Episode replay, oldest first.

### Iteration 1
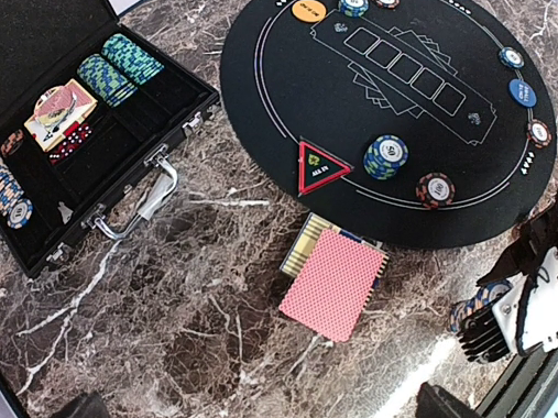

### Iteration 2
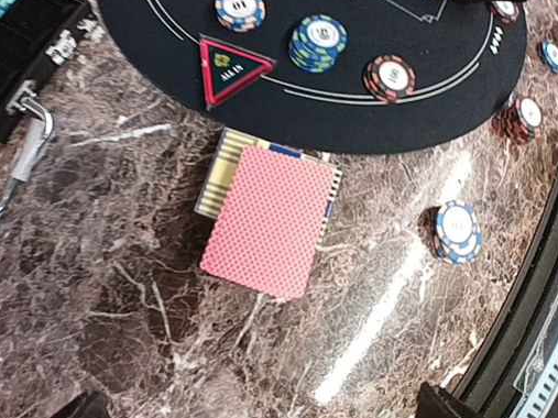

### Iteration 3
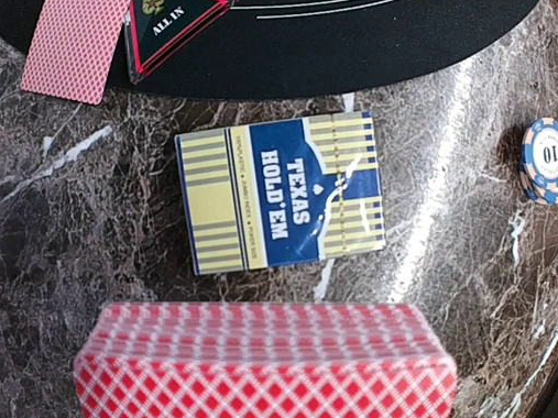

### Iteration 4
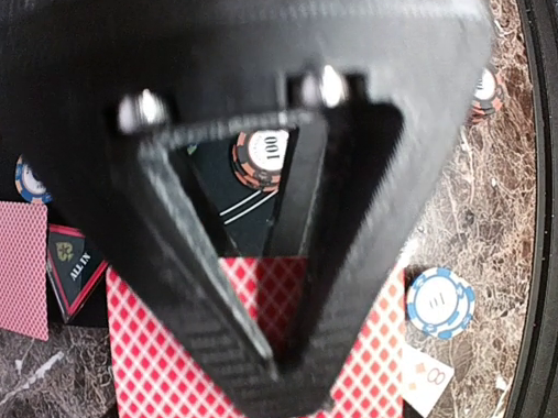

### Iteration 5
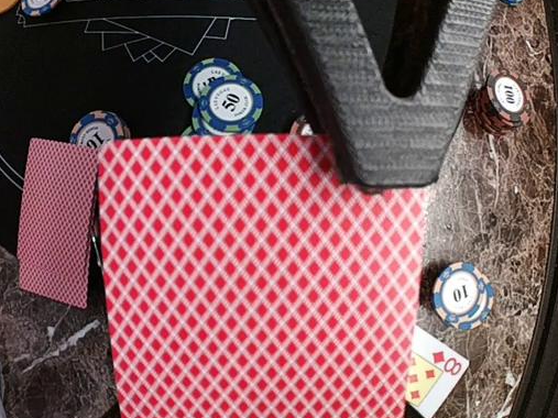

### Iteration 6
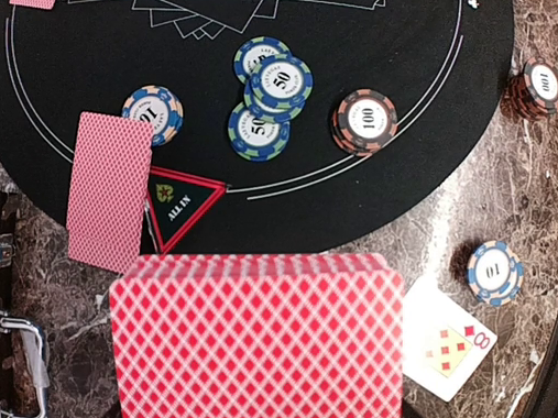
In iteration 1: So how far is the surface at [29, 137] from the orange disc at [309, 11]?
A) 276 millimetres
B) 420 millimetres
B)
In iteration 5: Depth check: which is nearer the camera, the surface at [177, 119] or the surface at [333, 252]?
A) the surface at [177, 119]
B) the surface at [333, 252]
B)
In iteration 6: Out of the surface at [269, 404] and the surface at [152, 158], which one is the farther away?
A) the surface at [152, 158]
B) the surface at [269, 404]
A)
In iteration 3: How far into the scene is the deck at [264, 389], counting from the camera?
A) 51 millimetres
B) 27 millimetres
A)
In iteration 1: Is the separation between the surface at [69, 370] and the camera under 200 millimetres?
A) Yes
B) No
B)
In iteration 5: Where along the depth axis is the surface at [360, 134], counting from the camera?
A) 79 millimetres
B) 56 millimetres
B)
